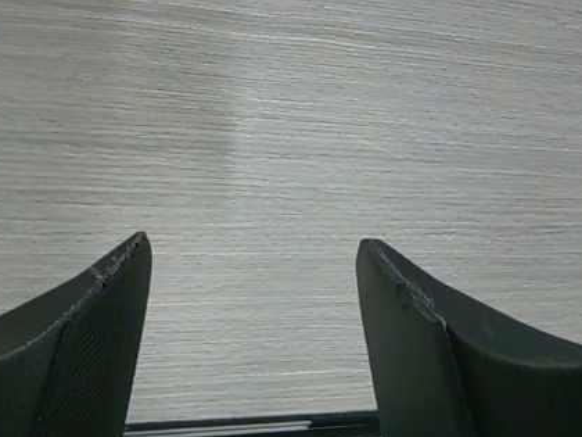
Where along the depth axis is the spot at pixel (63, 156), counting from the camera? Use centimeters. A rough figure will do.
Close to 26 centimeters.
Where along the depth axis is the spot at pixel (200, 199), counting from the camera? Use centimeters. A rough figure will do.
Close to 29 centimeters.
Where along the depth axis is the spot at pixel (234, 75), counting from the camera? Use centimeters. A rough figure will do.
Close to 27 centimeters.
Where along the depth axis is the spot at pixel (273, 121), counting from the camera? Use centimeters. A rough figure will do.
Close to 29 centimeters.
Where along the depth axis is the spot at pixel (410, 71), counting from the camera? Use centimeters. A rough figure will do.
Close to 30 centimeters.
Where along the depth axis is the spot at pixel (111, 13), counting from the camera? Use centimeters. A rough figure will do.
Close to 25 centimeters.
